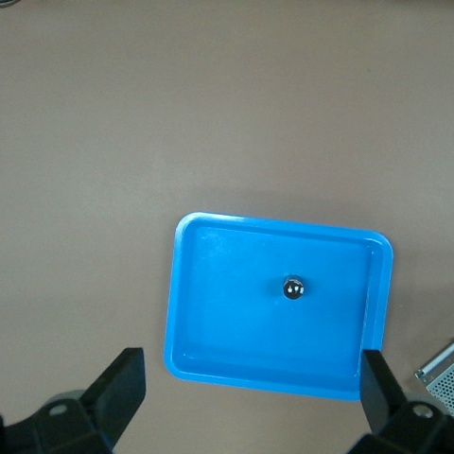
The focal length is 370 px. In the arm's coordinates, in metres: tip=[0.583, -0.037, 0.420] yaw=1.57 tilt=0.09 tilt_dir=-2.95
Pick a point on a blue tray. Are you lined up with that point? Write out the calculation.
Blue tray: pixel (237, 333)
Where the gripper would land: (274, 270)
Error right in the image: about -0.061 m
Error up in the image: about -0.100 m
Image right, in the arm's axes = (cos(yaw), sin(yaw)) = (cos(1.57), sin(1.57)) = (0.001, 1.000)
Image up, in the arm's axes = (-sin(yaw), cos(yaw)) = (-1.000, 0.001)
Move = error right * image right + error up * image up = -0.061 * (0.001, 1.000) + (-0.100) * (-1.000, 0.001) = (0.100, -0.061) m
Goal = tip + move = (0.583, -0.037) + (0.100, -0.061) = (0.683, -0.098) m
Length of the move = sqrt(0.100^2 + (-0.061)^2) = 0.117 m
Lined up (within 0.02 m)? 0.117 >= 0.02, so no
